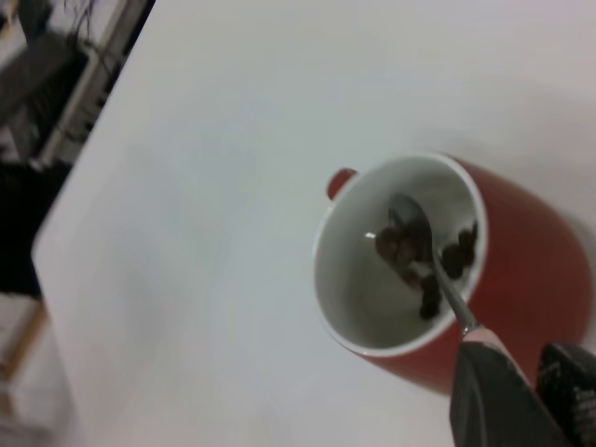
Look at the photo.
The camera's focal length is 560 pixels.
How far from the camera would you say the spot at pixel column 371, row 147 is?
Around 36.1 cm.
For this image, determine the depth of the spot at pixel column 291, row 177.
Around 41.5 cm.
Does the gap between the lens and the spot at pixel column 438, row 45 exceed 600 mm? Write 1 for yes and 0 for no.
0
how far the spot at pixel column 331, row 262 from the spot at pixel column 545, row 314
Around 8.3 cm.
